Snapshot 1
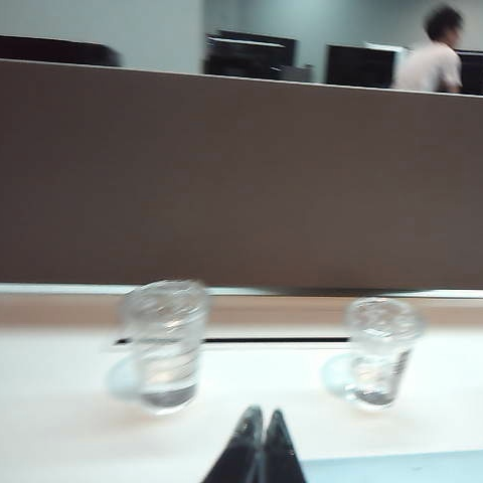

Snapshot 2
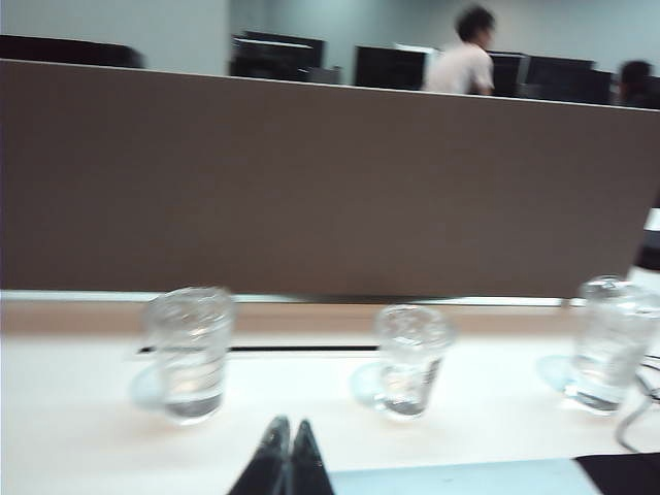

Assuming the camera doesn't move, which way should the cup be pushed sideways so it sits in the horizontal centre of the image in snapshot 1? right
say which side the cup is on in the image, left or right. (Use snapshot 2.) left
